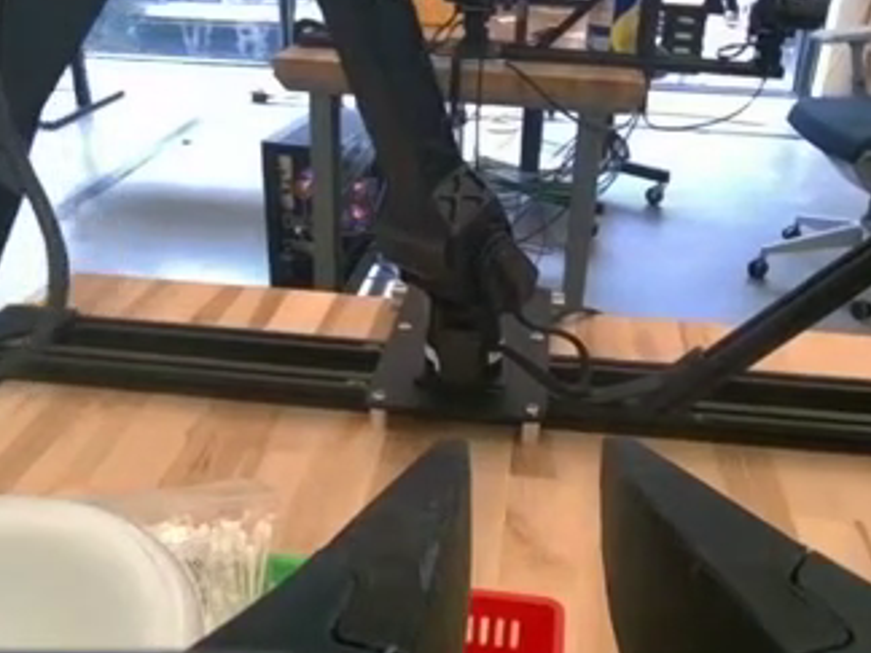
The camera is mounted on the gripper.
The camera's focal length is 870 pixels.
Work out how far the red tray at (x=512, y=651) is from the camera's viewpoint. (Unit: cm) Return JSON.
Answer:
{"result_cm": 40.1}
Measure how far the red tray at (x=512, y=651) sits above or below the gripper's centerline in the wrist view. (Unit: cm) Return JSON. Positive means up.
Answer:
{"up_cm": -22.3}
